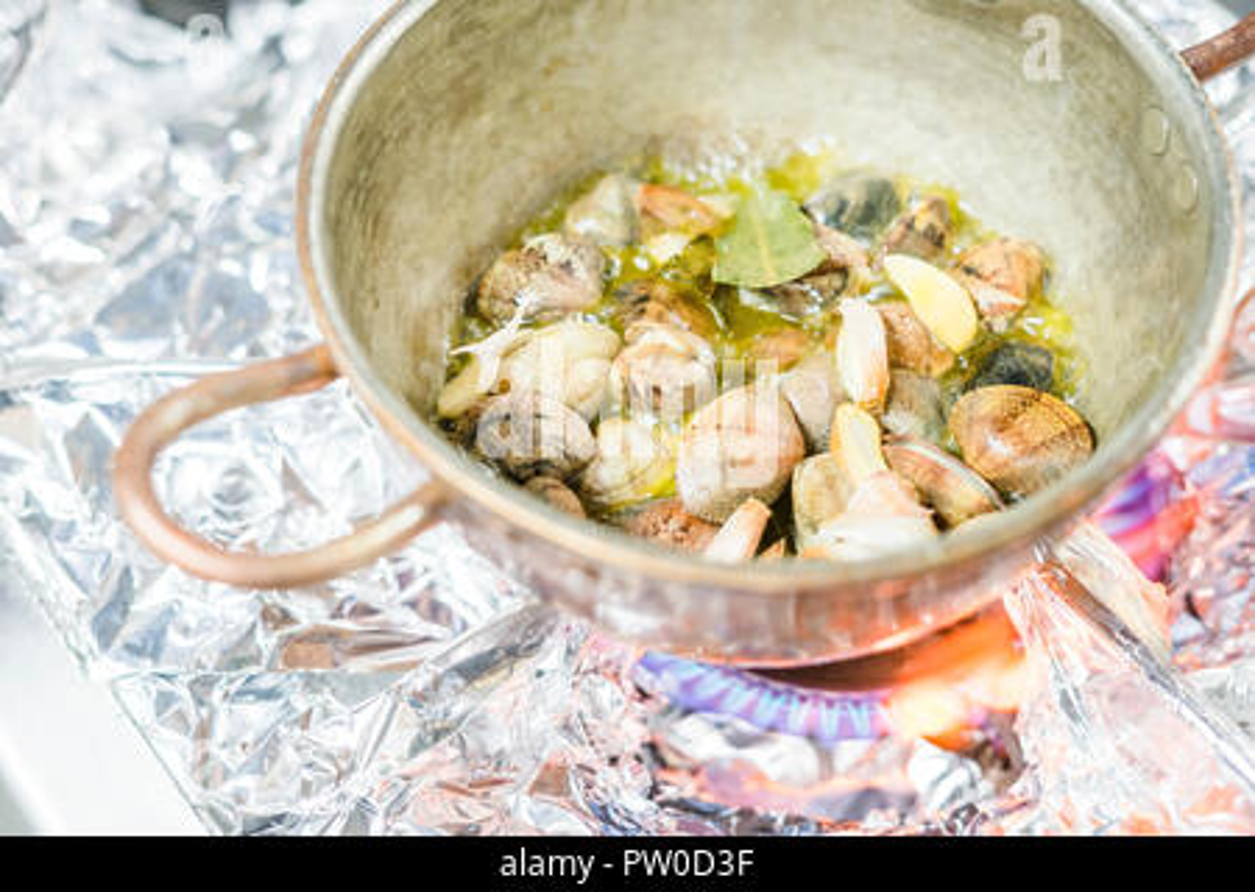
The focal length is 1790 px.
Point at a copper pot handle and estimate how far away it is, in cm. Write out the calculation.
Position in the image: (249, 564)
Edges: (126, 439), (405, 542)
Size in the image = sqrt((405 - 126)**2 + (542 - 439)**2) = 297 px
Physical size ~ 7.2 cm
Distance = focal length * physical size / size in the image = 1790 * 7.2 / 297 = 43.4 cm
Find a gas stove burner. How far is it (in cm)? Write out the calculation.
Position in the image: (865, 689)
Edges: (651, 687), (1022, 678)
Size in the image = sqrt((1022 - 651)**2 + (687 - 678)**2) = 371 px
Physical size ~ 10.7 cm
Distance = focal length * physical size / size in the image = 1790 * 10.7 / 371 = 51.6 cm
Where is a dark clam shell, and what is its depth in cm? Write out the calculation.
Position in the image: (857, 204)
Edges: (807, 207), (899, 202)
Size in the image = sqrt((899 - 807)**2 + (207 - 202)**2) = 92 px
Physical size ~ 2.9 cm
Distance = focal length * physical size / size in the image = 1790 * 2.9 / 92 = 56.4 cm
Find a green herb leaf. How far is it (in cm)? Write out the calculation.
Position in the image: (768, 243)
Edges: (715, 274), (807, 218)
Size in the image = sqrt((807 - 715)**2 + (274 - 218)**2) = 108 px
Physical size ~ 3.4 cm
Distance = focal length * physical size / size in the image = 1790 * 3.4 / 108 = 56.4 cm
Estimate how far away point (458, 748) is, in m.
0.512
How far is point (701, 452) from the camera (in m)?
0.497
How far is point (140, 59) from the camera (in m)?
0.644
